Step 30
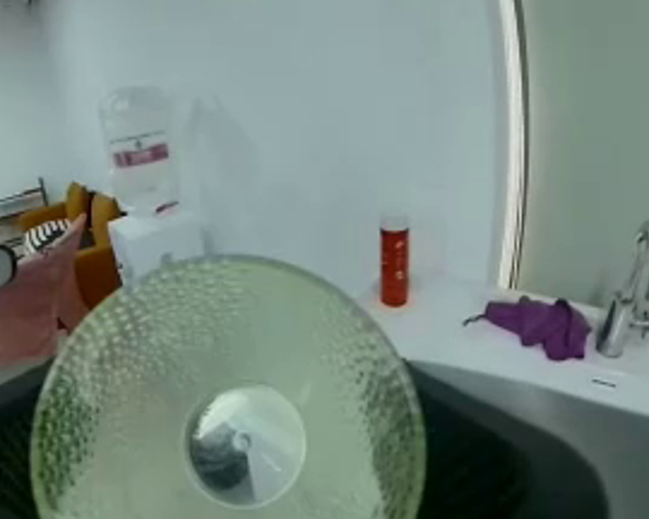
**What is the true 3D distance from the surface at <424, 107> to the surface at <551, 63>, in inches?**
I get 10.8 in.

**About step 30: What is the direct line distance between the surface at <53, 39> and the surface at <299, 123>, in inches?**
Somewhere around 114.8 in.

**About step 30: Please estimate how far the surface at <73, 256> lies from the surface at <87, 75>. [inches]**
They're about 55.6 in apart.

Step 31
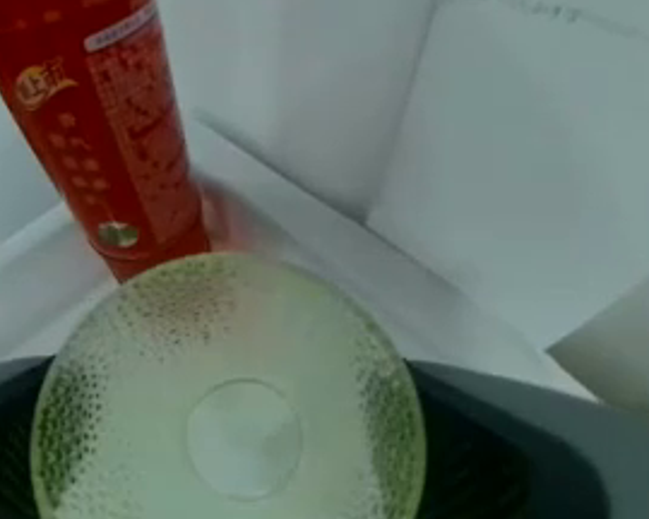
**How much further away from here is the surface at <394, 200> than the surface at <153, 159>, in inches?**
About 1.8 in.

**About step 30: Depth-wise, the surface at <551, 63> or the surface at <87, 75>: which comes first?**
It's the surface at <551, 63>.

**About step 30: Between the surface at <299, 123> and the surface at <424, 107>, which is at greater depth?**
My answer is the surface at <299, 123>.

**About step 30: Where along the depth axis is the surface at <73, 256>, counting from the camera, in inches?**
49.5 in.

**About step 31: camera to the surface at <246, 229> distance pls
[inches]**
That's 8.1 in.

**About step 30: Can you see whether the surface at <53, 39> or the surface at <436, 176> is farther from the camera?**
The surface at <53, 39>.

